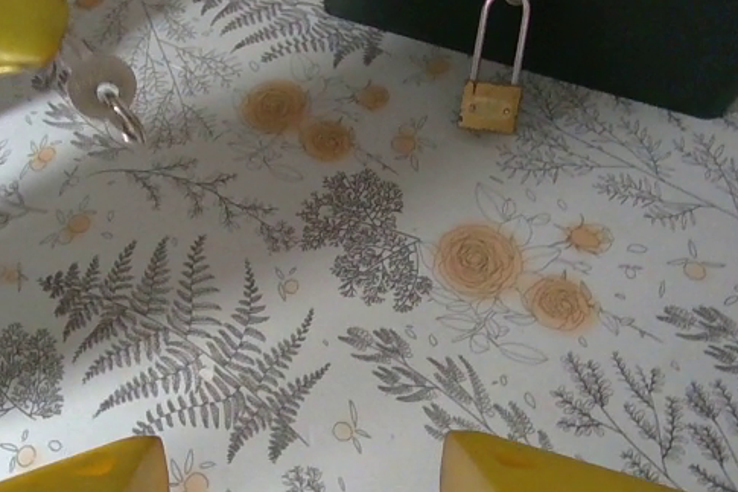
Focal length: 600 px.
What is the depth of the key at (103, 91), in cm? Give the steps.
True span: about 1.5 cm
Edges: (88, 116), (123, 61)
Apparent span = sqrt((123 - 88)^2 + (116 - 61)^2) = 65 px
Distance = focal length * true span / apparent span = 600 * 1.5 / 65 = 13.8 cm
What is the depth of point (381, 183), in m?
0.317
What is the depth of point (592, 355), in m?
0.260
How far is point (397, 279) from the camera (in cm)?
28.9
